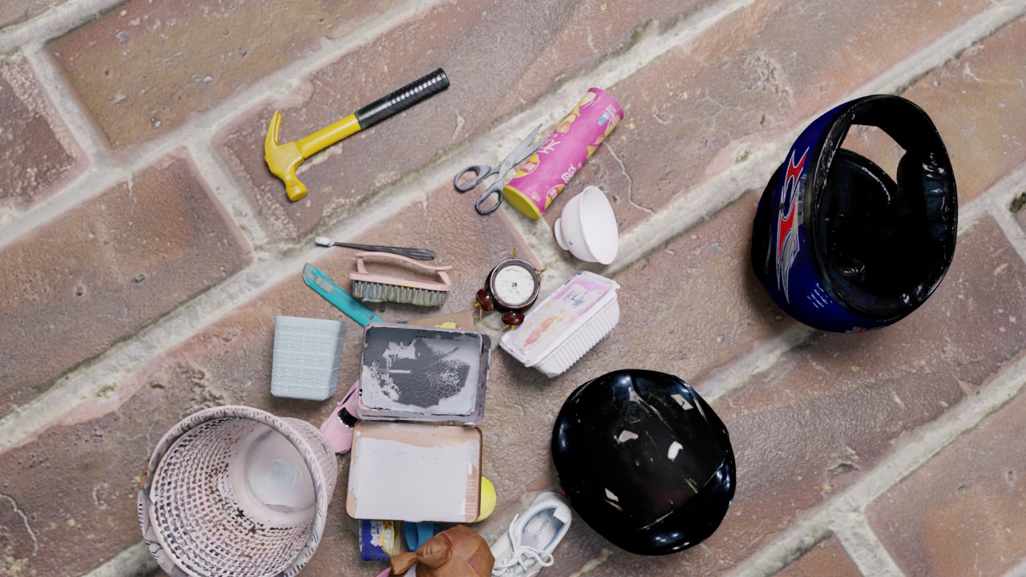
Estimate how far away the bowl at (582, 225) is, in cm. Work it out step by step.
Edges: (592, 185), (592, 262)
Actual size across the view ≈ 11.5 cm
Size in the image = 262 - 185 = 77 px
Focal length ≈ 740 px
Distance from the camera = focal length · actual size / size in the image = 740 · 11.5 / 77 = 110.5 cm
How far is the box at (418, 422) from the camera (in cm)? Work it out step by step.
Edges: (418, 326), (418, 521)
Actual size across the view ≈ 26.6 cm
Size in the image = 521 - 326 = 195 px
Distance from the camera = focal length · actual size / size in the image = 740 · 26.6 / 195 = 100.9 cm
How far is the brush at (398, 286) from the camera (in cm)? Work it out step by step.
Edges: (349, 275), (451, 283)
Actual size across the view ≈ 14.9 cm
Size in the image = √((451 - 349)² + (283 - 275)²) = 102 px
Distance from the camera = focal length · actual size / size in the image = 740 · 14.9 / 102 = 108.1 cm
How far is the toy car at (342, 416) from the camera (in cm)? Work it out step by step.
Edges: (358, 379), (338, 454)
Actual size across the view ≈ 11.1 cm
Size in the image = √((358 - 338)² + (454 - 379)²) = 78 px
Distance from the camera = focal length · actual size / size in the image = 740 · 11.1 / 78 = 105.3 cm
